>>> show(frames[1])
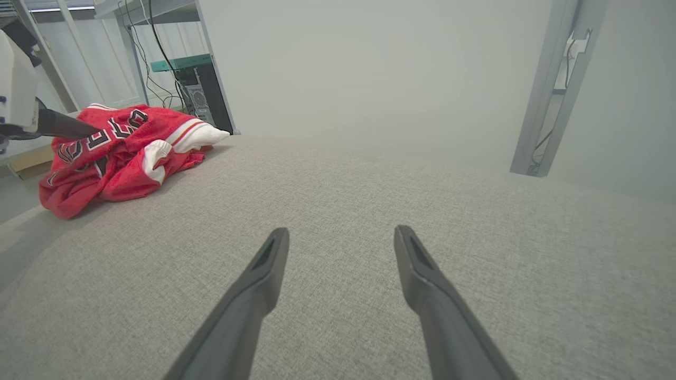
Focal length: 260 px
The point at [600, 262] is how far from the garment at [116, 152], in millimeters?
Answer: Approx. 478 mm
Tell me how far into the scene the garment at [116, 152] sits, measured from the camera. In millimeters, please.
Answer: Approx. 312 mm
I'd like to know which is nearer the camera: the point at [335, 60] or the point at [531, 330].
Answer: The point at [531, 330]
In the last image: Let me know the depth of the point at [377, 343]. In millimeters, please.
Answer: Approx. 135 mm
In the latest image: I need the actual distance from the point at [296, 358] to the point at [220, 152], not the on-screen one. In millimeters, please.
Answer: Approx. 383 mm
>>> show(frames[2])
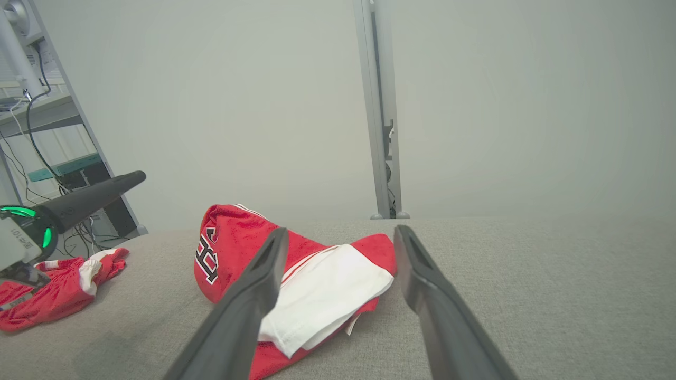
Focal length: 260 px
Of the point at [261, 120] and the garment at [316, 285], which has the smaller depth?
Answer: The garment at [316, 285]
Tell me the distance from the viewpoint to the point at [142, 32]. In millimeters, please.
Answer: Approx. 687 mm
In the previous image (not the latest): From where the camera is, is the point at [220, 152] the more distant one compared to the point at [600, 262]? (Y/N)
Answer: Y
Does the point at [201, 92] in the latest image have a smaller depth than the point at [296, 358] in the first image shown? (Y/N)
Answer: N
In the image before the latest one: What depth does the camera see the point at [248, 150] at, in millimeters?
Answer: Approx. 426 mm
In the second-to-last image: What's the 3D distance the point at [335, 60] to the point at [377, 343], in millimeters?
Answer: Approx. 681 mm
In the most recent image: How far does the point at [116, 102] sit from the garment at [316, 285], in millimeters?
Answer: Approx. 975 mm
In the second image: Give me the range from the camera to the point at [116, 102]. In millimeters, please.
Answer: Approx. 806 mm
